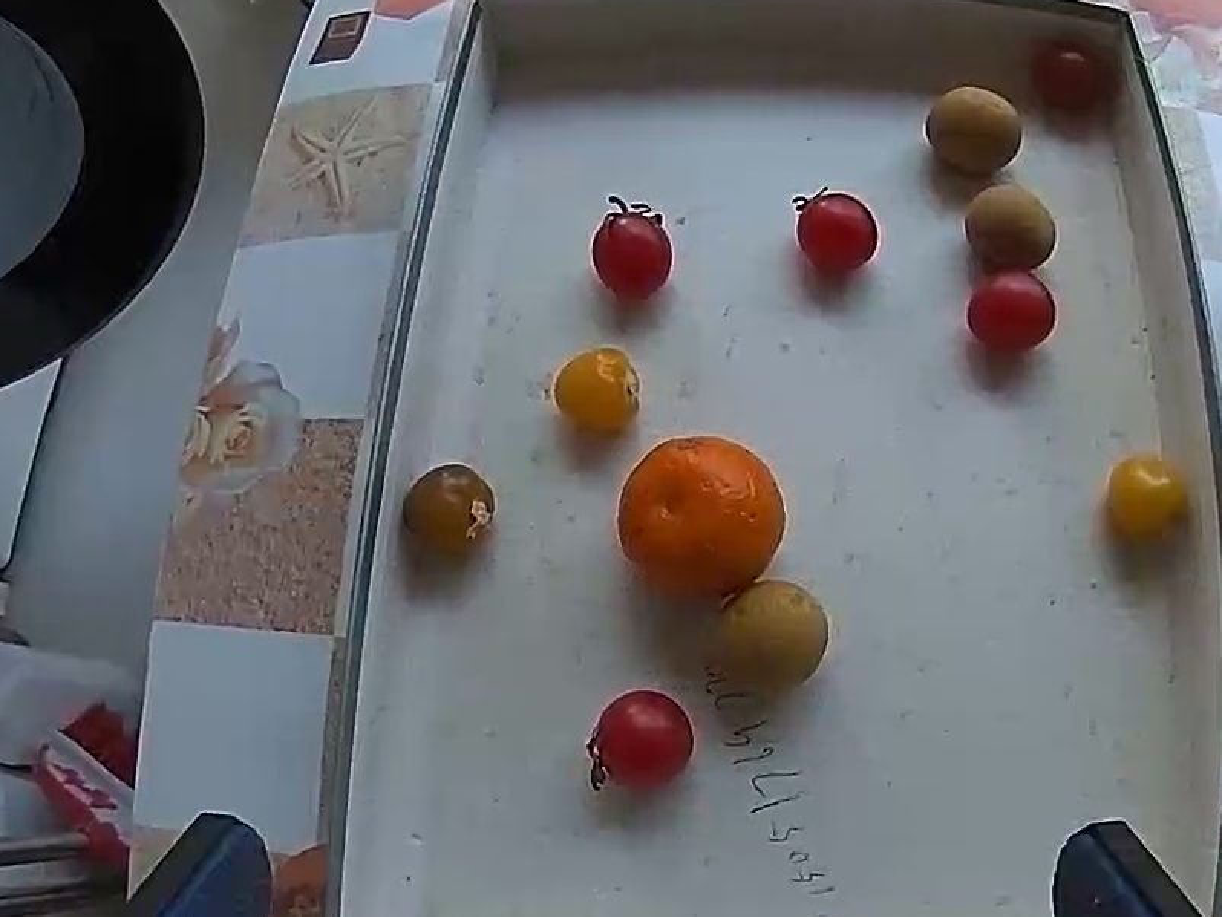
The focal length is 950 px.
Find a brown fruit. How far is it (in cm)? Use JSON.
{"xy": [771, 637], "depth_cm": 21.2}
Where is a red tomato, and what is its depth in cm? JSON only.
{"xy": [645, 738], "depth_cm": 21.4}
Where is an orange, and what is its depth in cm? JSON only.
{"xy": [699, 516], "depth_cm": 21.1}
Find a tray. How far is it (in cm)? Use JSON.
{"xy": [956, 822], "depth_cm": 21.9}
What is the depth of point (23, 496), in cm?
88.8
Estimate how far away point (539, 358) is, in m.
0.260
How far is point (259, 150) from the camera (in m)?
0.972
